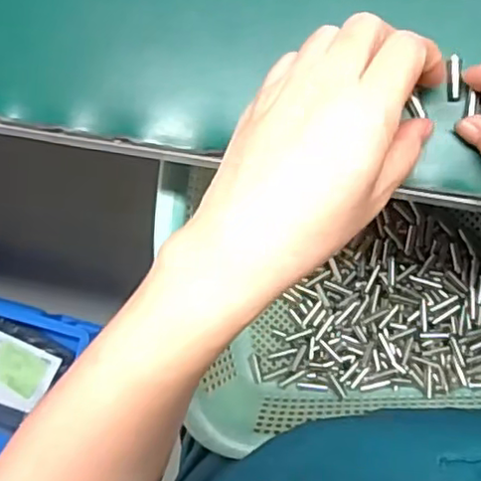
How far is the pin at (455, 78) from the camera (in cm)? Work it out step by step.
Edges: (454, 53), (454, 102)
Actual size ≈ 2.4 cm
Apparent size = 102 − 53 = 49 px
Focal length ≈ 630 px
Distance from the camera = focal length × actual size ÷ apparent size = 630 × 2.4 ÷ 49 = 30.9 cm
